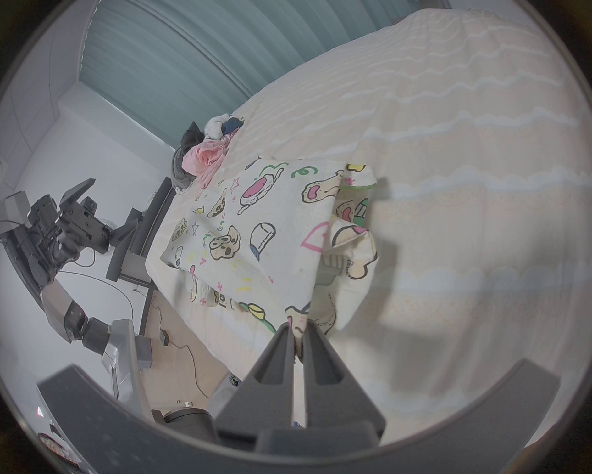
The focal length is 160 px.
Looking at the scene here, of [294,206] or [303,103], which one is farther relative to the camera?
[303,103]

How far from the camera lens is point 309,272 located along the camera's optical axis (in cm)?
7.8

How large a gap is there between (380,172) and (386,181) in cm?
1.3

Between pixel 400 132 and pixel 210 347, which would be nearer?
pixel 400 132

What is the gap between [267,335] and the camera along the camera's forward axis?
13.7 cm

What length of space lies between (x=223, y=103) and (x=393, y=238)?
2.035 m

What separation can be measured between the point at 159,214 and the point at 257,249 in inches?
102.23

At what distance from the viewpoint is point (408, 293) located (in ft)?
0.296

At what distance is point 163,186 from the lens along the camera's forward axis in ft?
6.287

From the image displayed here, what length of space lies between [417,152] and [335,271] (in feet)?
0.461

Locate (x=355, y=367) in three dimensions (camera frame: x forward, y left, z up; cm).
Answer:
(8.8, -4.0, -8.8)

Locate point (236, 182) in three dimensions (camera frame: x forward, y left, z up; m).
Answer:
(0.178, 0.069, 0.064)

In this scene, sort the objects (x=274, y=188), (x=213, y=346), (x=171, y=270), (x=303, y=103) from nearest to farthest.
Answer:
1. (x=274, y=188)
2. (x=213, y=346)
3. (x=303, y=103)
4. (x=171, y=270)

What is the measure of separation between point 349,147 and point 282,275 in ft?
0.569

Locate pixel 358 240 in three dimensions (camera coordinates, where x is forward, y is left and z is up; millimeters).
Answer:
(83, -33, -2)

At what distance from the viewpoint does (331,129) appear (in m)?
0.215

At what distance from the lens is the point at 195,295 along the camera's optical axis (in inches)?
7.19

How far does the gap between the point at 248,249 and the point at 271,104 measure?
0.641 metres

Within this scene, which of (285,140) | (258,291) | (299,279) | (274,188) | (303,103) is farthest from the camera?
(303,103)

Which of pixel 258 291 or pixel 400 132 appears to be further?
pixel 400 132

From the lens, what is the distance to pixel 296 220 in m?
0.101

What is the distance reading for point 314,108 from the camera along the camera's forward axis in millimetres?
283

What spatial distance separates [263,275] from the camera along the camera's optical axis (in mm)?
111
